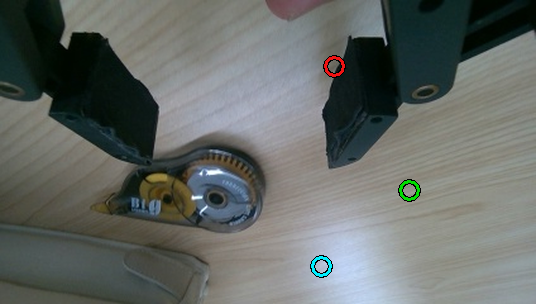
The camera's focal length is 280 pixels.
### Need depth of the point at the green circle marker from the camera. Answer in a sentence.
The point at the green circle marker is at a depth of 141 mm.

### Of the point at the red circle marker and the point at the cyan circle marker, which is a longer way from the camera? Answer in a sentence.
Of the point at the red circle marker and the point at the cyan circle marker, the more distant from the viewpoint is the point at the cyan circle marker.

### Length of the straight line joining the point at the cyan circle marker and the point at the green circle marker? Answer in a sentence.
The Euclidean distance from the point at the cyan circle marker to the point at the green circle marker measures 77 mm.

